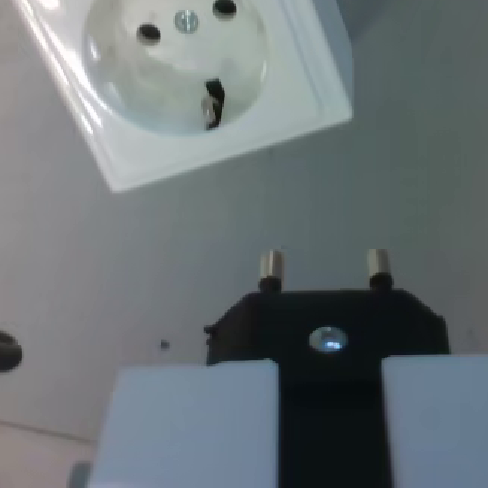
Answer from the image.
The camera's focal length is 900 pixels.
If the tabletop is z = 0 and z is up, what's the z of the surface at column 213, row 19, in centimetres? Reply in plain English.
Its height is 3.6 centimetres.
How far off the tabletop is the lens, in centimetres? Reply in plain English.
It's 22.8 centimetres up.
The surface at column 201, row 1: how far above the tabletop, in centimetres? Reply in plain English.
It's 3.7 centimetres up.
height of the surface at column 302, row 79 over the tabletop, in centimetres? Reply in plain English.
Its height is 5.2 centimetres.
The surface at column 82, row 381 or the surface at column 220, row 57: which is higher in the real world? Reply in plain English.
The surface at column 220, row 57 is higher.
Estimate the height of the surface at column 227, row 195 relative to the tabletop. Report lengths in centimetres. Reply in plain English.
Its height is 0.0 centimetres.
